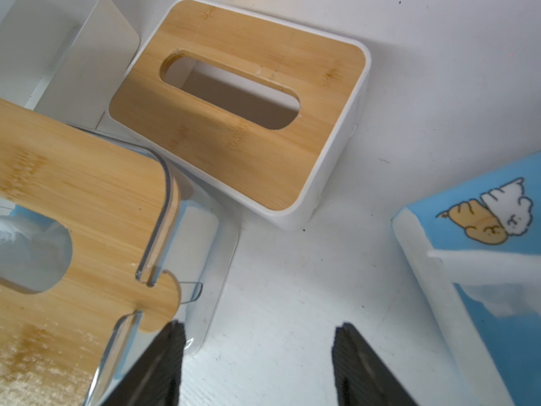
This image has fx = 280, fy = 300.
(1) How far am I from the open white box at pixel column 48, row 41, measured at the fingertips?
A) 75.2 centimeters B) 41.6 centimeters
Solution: B)
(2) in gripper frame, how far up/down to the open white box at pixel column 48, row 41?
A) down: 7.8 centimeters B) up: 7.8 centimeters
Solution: B)
